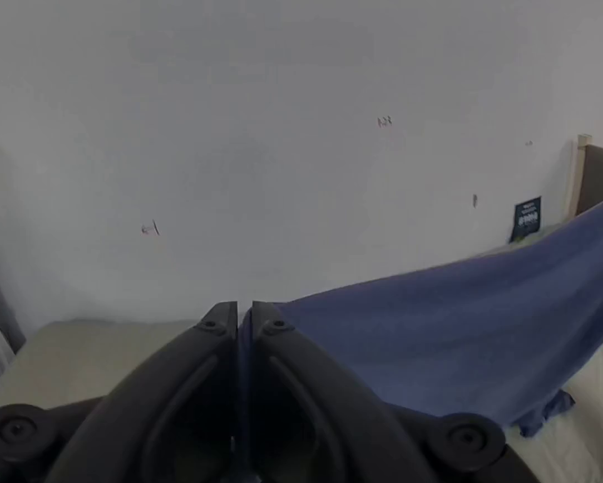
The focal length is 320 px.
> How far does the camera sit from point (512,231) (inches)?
41.7 inches
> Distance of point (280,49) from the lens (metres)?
0.628 metres
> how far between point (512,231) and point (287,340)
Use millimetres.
1262 millimetres
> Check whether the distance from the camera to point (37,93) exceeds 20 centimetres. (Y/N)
Y
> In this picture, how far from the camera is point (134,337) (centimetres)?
74.6 centimetres
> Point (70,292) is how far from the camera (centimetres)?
78.7 centimetres
